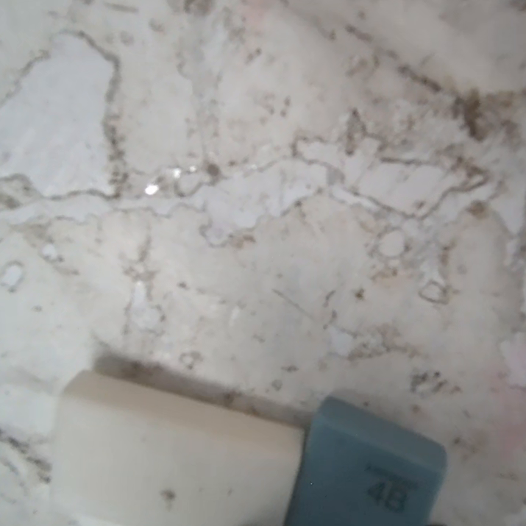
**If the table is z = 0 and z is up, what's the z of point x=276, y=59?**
0.0 cm

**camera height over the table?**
8.9 cm

